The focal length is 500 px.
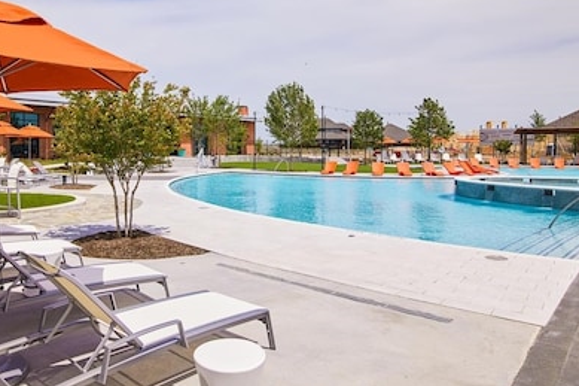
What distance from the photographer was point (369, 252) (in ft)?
27.3

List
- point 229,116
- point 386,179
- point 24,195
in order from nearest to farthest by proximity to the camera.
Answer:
point 24,195
point 386,179
point 229,116

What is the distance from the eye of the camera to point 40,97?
35.4 metres

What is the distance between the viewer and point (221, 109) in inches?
1737

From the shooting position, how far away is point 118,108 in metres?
8.34

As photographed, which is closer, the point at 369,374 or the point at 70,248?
the point at 369,374

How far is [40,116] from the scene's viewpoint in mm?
37425

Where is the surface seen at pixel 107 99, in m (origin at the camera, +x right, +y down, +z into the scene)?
(-3.17, -1.63, 8.36)

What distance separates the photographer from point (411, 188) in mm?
23386

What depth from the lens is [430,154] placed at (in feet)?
174

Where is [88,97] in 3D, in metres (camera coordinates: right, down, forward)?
(-3.49, -1.65, 8.27)

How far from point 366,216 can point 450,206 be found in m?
3.77

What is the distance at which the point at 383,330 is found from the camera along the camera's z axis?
494cm

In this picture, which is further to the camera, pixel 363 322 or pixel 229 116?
pixel 229 116

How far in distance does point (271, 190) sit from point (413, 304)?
1738 centimetres

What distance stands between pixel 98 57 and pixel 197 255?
5.01 metres

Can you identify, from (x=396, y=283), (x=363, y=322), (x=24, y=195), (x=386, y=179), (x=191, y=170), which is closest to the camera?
(x=363, y=322)

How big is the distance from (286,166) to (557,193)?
2375 cm

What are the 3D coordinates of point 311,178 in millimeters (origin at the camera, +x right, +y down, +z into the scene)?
(1160, -890, 28406)

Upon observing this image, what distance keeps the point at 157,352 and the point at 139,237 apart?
6109 mm

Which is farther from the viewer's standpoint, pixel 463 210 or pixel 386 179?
pixel 386 179

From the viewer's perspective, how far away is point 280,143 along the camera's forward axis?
148 feet

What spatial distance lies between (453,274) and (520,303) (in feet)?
3.97
